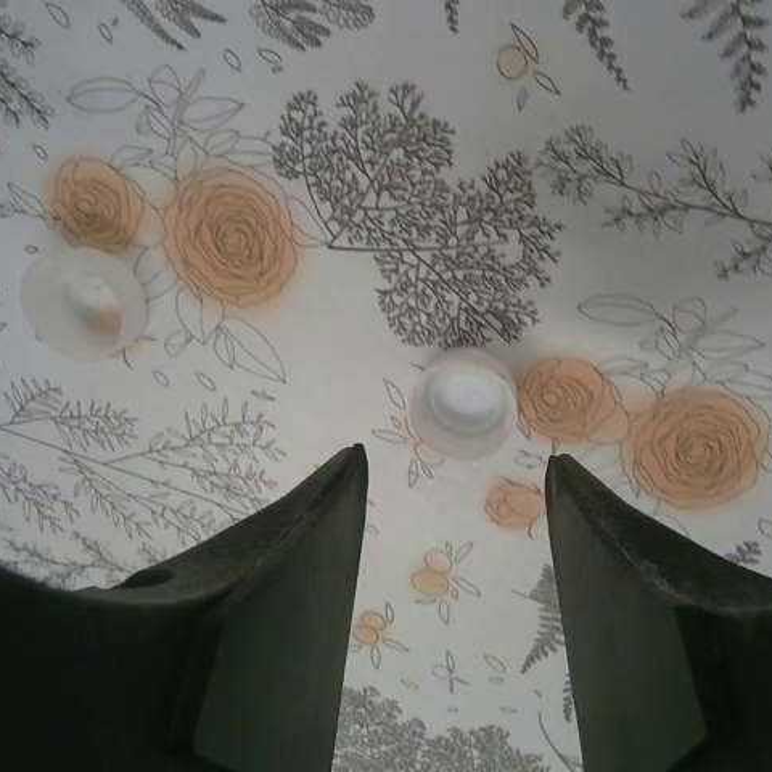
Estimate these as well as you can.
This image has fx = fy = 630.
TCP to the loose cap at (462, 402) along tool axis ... 30 mm
